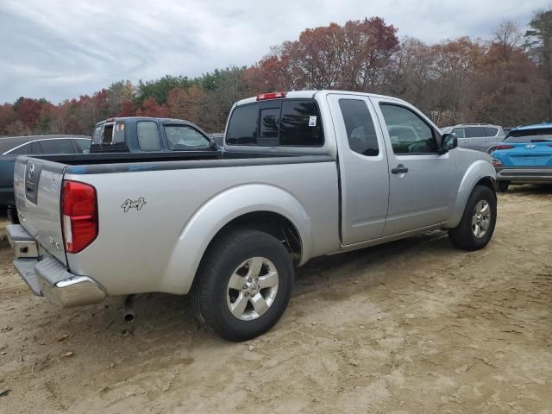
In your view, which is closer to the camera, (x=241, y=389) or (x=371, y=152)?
(x=241, y=389)

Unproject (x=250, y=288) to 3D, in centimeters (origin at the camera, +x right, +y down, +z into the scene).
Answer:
(-18, 59, 317)

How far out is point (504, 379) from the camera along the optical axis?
8.83 feet

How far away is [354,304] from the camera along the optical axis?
387 centimetres

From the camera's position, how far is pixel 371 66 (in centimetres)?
4525

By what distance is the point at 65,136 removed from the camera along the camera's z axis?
830cm

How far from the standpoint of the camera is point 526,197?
383 inches

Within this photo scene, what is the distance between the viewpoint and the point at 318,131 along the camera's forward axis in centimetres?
390

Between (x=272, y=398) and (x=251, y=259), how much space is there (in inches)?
37.4

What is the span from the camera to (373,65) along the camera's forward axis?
45250mm

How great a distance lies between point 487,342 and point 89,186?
9.42 feet

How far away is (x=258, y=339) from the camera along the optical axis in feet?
10.7

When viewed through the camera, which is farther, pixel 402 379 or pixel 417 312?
pixel 417 312

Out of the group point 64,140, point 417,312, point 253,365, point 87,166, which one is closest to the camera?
point 87,166

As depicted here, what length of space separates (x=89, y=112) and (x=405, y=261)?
62.0 m

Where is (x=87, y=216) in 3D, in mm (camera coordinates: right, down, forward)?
(-1062, 51, 2461)

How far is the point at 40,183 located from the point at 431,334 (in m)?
2.95

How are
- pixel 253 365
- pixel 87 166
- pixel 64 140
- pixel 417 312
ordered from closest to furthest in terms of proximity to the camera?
pixel 87 166 < pixel 253 365 < pixel 417 312 < pixel 64 140

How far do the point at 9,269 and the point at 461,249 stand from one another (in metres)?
5.44

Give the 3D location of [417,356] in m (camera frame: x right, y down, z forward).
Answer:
(0.97, 1.02, 2.97)

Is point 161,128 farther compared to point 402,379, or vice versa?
point 161,128

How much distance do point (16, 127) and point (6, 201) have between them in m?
67.6

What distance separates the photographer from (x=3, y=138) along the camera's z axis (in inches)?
284
